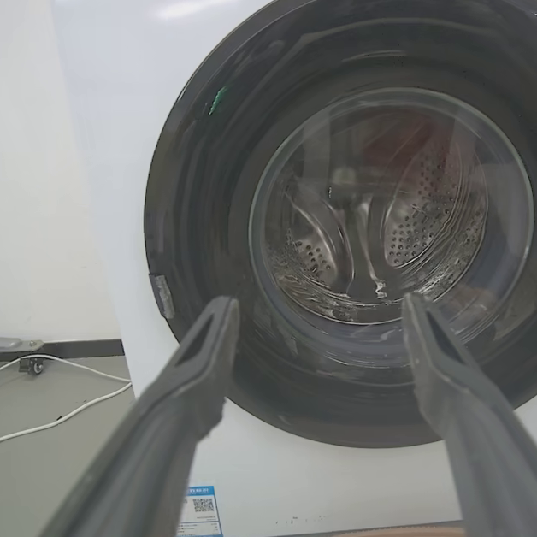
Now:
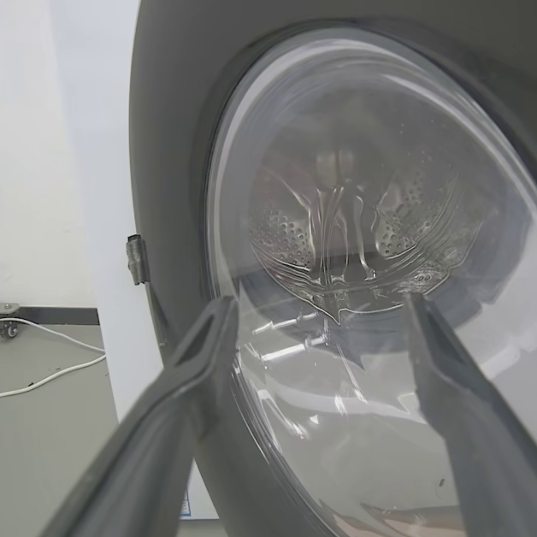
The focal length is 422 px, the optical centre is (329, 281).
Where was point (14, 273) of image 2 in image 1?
[37, 310]
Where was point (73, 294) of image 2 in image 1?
[95, 327]
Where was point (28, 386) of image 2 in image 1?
[57, 419]
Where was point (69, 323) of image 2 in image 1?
[93, 356]
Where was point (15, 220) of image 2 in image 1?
[35, 259]
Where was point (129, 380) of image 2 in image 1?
hidden
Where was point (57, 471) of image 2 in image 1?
hidden
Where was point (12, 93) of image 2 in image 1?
[26, 139]
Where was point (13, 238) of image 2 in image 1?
[34, 277]
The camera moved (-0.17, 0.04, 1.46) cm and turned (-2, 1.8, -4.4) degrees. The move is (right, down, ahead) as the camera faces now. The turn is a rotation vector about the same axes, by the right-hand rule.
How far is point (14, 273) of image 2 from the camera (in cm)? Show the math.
Same point in image 1: (37, 310)
Lens distortion: too large to triangulate
Depth by eye: about 103.5 cm
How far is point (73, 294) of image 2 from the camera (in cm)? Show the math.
Same point in image 1: (95, 327)
Lens distortion: small
Without the rotation = (95, 327) rotated by (2, -1.8, 4.4) degrees = (76, 294)
Shift in x = 76 - 73 = 3 px, too small to triangulate
Depth by eye: about 107.3 cm
